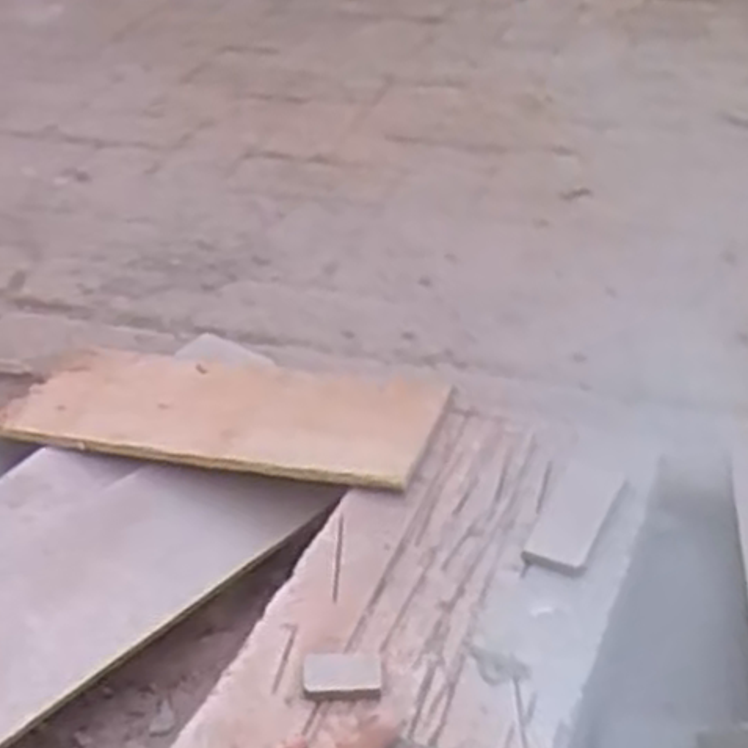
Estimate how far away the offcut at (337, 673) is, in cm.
64.8
